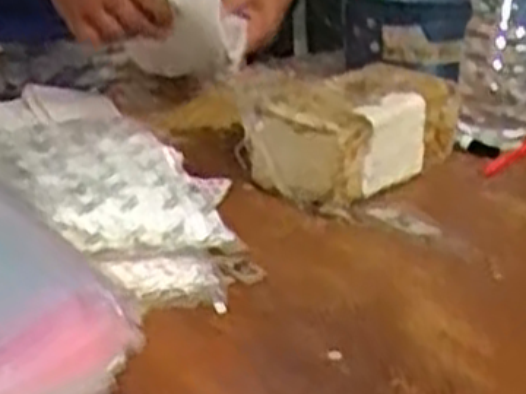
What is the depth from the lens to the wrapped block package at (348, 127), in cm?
102.4
